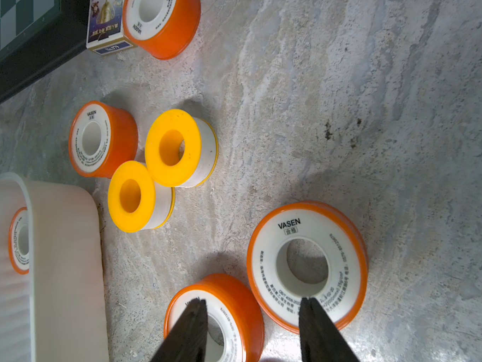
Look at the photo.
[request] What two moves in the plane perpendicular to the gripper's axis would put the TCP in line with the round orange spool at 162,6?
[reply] Left: 73 mm; up: 116 mm.
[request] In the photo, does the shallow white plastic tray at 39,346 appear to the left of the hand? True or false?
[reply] True.
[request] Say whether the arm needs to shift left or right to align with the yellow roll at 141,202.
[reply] Left.
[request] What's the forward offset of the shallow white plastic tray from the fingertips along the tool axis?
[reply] Approximately 48 mm.
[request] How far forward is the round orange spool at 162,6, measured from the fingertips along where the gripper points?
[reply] Approximately 171 mm.
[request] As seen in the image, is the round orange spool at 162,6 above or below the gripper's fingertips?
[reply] Above.
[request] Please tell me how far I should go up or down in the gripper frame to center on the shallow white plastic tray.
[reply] Down: 108 mm.
